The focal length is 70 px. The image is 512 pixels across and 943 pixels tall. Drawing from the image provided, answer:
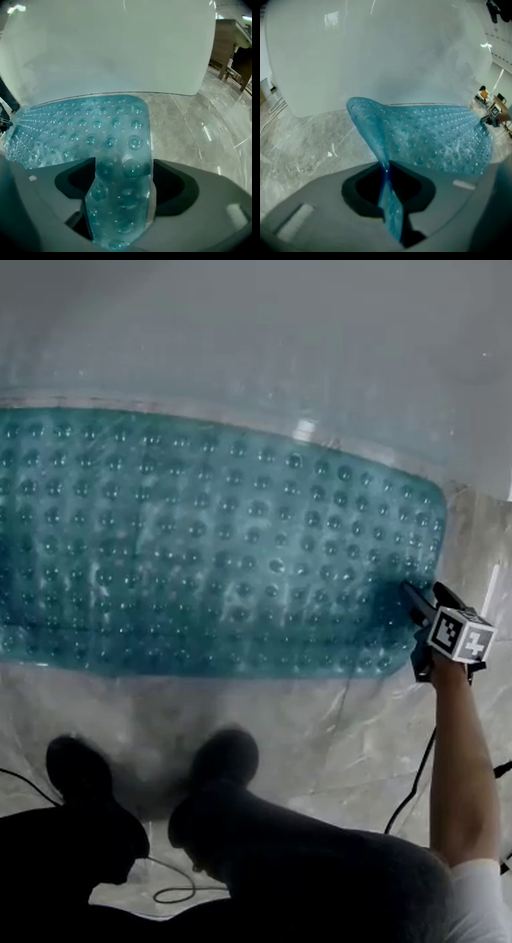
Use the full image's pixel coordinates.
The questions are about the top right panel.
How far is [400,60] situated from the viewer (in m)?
0.207

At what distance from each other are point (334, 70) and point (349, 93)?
97mm

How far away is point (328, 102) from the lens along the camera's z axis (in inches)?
9.48

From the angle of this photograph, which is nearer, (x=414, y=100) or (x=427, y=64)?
(x=427, y=64)

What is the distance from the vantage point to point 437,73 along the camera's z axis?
0.882 feet

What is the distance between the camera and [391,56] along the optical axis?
19.0 centimetres

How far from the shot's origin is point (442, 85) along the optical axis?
1.079ft

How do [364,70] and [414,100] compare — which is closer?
[364,70]

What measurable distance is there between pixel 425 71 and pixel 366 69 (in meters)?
0.242

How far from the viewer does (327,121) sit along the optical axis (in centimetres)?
24.3

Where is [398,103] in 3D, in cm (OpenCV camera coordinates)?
(6.0, -10.7, 34.4)

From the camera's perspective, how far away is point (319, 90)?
7.75 inches

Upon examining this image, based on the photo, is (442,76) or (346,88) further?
(442,76)

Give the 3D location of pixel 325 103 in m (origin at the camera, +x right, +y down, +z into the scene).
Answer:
(-0.240, -0.092, 0.238)

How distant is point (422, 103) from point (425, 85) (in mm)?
109

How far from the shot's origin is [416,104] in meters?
0.376

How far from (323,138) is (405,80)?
1.217 feet
